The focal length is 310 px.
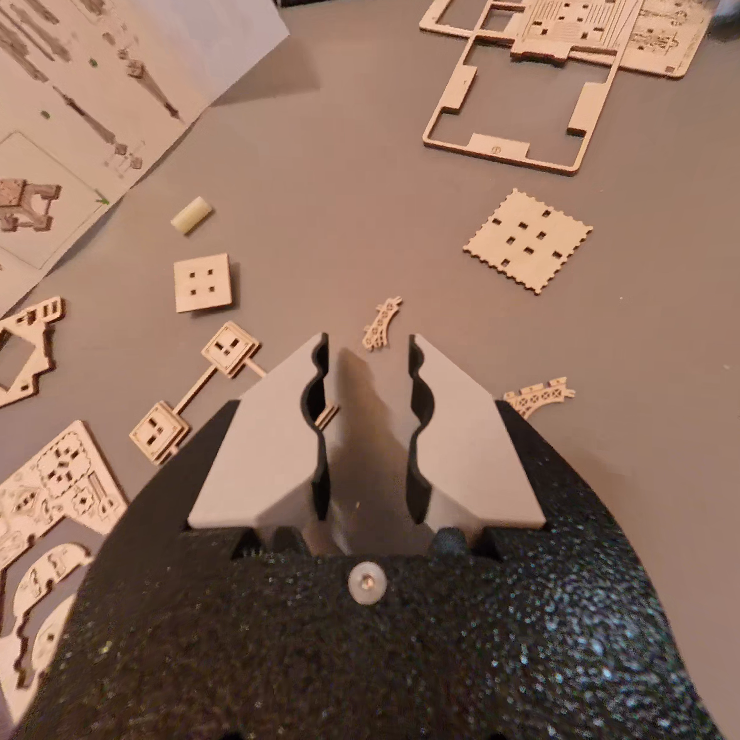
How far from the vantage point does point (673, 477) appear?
13.0 centimetres

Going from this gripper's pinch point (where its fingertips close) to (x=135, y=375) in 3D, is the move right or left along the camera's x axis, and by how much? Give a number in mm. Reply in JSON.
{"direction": "left", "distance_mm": 139}

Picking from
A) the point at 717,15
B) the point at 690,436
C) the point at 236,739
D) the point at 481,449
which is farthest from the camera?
the point at 717,15

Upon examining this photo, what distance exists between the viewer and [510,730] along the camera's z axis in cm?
3.7

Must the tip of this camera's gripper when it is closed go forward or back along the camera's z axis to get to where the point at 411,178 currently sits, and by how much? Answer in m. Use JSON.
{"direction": "forward", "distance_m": 0.036}

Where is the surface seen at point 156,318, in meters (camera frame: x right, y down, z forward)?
(-0.132, -0.032, 0.192)

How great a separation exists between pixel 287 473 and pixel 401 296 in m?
0.123

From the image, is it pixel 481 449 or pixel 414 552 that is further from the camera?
pixel 414 552

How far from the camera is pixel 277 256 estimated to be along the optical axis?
190 mm

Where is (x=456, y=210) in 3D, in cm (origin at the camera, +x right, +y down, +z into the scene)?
(5.0, -9.2, 17.8)

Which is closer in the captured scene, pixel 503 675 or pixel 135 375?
pixel 503 675

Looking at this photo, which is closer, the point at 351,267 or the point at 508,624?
the point at 508,624

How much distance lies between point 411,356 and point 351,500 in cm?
7.5

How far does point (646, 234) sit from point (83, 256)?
343mm

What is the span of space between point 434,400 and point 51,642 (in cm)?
21.8

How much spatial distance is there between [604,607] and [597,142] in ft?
0.743

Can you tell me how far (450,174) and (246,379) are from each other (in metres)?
0.169

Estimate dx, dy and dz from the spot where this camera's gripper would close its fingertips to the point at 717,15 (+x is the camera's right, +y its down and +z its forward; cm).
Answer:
(20.4, -19.4, 3.0)

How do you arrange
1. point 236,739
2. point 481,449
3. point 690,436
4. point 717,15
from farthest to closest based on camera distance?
1. point 717,15
2. point 690,436
3. point 481,449
4. point 236,739

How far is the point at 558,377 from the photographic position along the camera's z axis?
0.485 ft

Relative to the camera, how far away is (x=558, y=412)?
144mm

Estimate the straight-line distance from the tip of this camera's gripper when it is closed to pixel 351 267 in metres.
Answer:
0.054

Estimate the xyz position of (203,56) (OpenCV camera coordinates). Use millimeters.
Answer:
(-110, -208, 205)

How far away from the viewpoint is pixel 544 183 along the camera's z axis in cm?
17.4

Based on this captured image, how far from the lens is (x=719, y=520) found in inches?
4.90

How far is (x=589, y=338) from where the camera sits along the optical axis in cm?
15.0

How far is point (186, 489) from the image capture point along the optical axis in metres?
0.068
